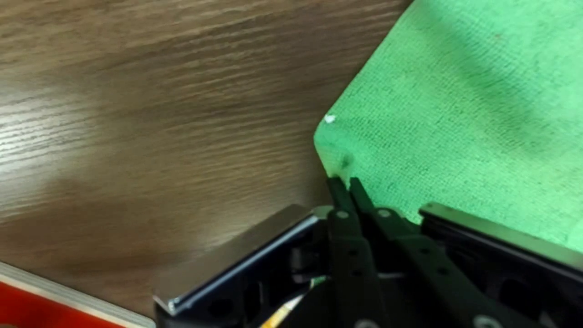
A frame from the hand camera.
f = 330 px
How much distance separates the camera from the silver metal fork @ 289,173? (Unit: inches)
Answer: silver metal fork not found
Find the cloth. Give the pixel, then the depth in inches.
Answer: 455,114, 6.6 in
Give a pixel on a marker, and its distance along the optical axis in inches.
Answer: not visible
